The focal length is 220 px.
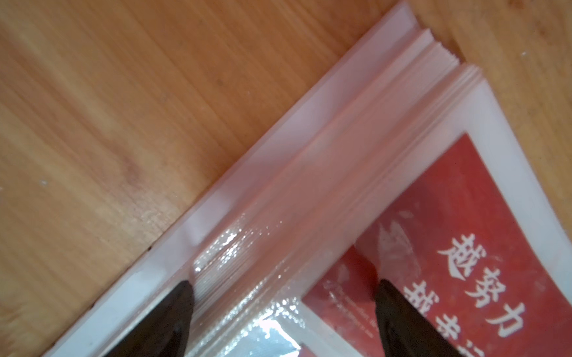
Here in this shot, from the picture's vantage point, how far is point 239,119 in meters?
0.093

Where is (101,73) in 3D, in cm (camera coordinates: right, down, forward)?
(-7.0, -3.7, 8.0)

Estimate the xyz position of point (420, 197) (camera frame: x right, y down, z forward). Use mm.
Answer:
(56, 7, 93)

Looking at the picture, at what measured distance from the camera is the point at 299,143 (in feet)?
0.326

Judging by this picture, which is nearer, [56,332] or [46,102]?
[46,102]

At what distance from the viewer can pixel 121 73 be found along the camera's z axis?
81mm

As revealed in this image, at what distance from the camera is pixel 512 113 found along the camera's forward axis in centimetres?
11.7

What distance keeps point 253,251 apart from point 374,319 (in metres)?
0.060

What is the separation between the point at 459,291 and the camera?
4.12 inches

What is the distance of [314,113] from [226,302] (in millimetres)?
83

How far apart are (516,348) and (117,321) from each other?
20.1cm

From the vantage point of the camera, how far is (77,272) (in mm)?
95

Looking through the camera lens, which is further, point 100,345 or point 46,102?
point 100,345

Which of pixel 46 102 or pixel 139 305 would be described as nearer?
pixel 46 102

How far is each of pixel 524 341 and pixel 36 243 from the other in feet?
0.776

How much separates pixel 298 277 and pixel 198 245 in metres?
0.048

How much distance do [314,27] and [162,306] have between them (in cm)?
11.7

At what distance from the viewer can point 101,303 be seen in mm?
99

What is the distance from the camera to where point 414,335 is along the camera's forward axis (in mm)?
72

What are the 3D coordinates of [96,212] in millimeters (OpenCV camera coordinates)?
(-79, 13, 91)

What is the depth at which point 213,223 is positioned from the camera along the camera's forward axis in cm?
10.1
